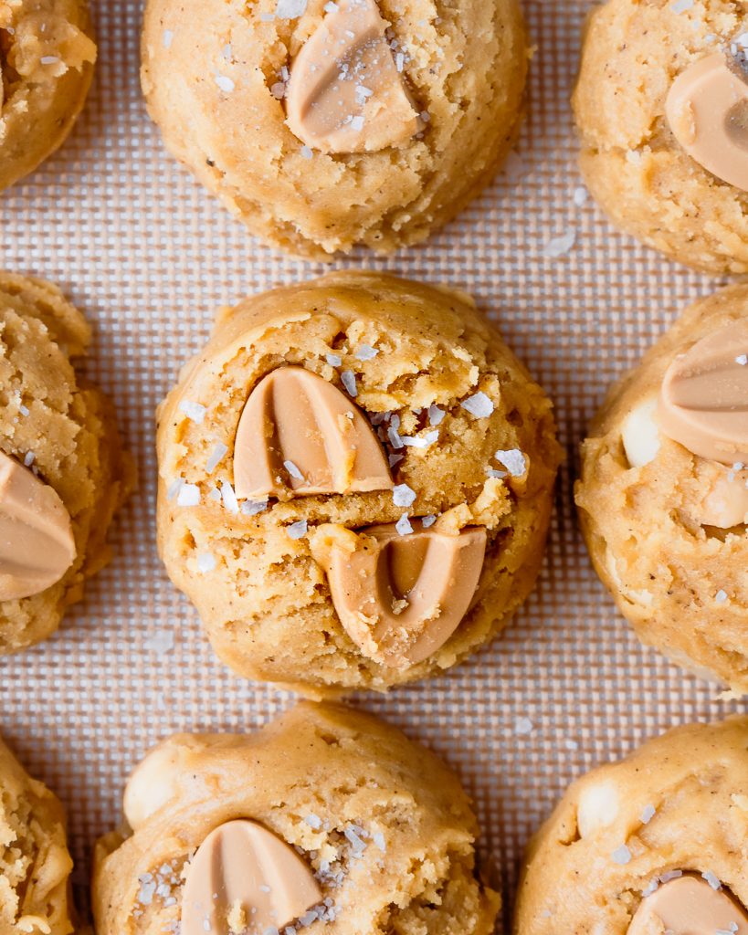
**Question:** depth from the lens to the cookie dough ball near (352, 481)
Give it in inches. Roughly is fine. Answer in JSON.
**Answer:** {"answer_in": 7}

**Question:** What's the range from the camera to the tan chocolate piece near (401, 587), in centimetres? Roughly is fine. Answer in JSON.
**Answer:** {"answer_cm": 19}

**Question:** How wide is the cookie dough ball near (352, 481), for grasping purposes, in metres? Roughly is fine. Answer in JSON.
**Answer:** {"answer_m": 0.05}

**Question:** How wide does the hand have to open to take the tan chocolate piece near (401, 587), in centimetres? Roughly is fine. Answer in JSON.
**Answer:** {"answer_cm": 2}

